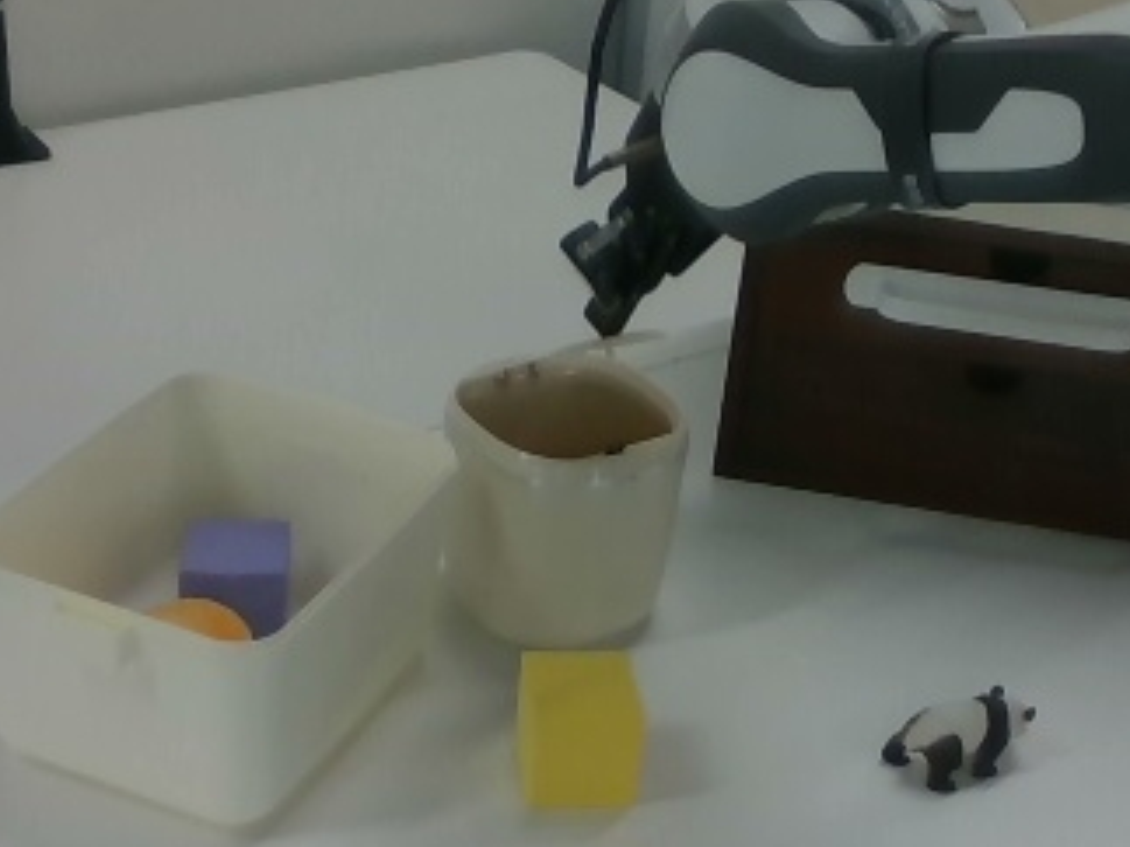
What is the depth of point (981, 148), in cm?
80.6
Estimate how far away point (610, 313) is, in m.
1.196
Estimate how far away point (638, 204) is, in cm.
109.8
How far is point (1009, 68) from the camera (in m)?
0.789
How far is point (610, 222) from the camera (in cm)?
111.1
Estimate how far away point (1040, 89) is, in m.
0.782
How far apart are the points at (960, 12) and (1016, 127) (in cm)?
15.3
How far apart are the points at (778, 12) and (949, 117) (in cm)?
11.3
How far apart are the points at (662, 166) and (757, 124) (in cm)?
20.5
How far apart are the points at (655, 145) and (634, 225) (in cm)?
4.9
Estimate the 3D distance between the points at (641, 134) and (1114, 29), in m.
0.352
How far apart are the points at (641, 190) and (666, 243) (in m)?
0.041
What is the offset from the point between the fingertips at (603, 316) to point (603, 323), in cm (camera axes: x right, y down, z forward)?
0.0, 0.6, -1.4
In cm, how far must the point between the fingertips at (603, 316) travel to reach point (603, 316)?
2.2
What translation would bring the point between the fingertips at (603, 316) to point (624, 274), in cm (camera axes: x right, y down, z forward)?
1.1, -1.7, -4.7
